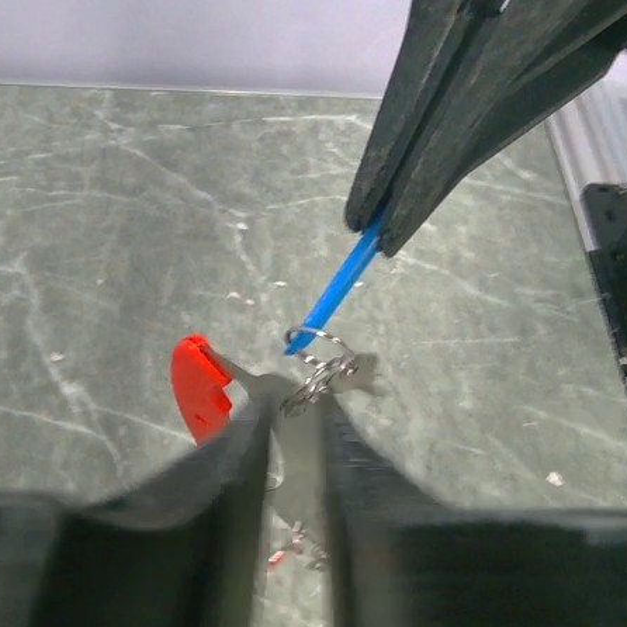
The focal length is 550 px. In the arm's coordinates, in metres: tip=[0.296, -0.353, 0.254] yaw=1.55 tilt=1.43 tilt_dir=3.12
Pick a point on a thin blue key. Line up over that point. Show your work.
Thin blue key: at (366, 249)
Spot straight below the gripper: (314, 569)
Offset right in the picture ≈ 0.008 m
Offset up in the picture ≈ 0.020 m
Picture right, in the arm's axes = (cos(yaw), sin(yaw)) = (cos(1.55), sin(1.55)) = (0.021, 1.000)
Picture up, in the arm's axes = (-sin(yaw), cos(yaw)) = (-1.000, 0.021)
Move = offset right × picture right + offset up × picture up = 0.008 × (0.021, 1.000) + 0.020 × (-1.000, 0.021) = (-0.020, 0.008) m
Target = tip + move = (0.296, -0.353) + (-0.020, 0.008) = (0.276, -0.345) m
Distance to move = √((-0.020)² + 0.008²) = 0.022 m
Lined up to begin with (within 0.02 m)? 0.022 ≥ 0.02, so no
